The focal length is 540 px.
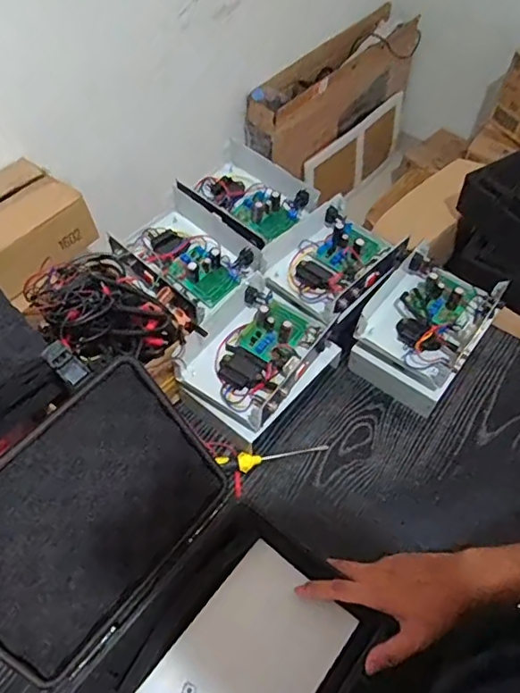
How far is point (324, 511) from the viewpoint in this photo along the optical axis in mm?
726

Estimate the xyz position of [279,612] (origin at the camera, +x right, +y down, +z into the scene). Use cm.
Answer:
(2.1, 29.5, 60.5)

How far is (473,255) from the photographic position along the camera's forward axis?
0.98m

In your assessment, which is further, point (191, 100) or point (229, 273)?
point (191, 100)

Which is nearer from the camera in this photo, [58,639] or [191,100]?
[58,639]

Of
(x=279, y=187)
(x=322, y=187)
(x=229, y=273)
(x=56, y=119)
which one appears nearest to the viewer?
(x=229, y=273)

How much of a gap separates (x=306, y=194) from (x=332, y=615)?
0.65m

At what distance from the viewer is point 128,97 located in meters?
1.85

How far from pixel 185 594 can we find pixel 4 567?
0.627 feet

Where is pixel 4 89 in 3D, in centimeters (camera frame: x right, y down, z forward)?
(-86.2, -86.8, 183.9)

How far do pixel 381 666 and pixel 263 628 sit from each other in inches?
5.09

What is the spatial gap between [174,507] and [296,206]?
570mm

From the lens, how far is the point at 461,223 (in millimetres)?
1071

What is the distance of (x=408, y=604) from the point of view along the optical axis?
54.2 centimetres

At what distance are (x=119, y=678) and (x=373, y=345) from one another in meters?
0.52

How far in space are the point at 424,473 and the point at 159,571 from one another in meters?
0.39

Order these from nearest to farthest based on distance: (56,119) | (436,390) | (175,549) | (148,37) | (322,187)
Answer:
(175,549) → (436,390) → (148,37) → (56,119) → (322,187)

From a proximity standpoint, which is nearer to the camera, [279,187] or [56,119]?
[279,187]

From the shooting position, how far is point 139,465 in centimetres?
57.6

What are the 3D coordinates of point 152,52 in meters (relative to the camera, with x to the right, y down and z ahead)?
(-0.335, -0.916, 1.694)

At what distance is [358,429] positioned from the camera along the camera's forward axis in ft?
2.66

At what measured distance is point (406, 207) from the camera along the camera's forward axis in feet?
4.12

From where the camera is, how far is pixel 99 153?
2.03 meters
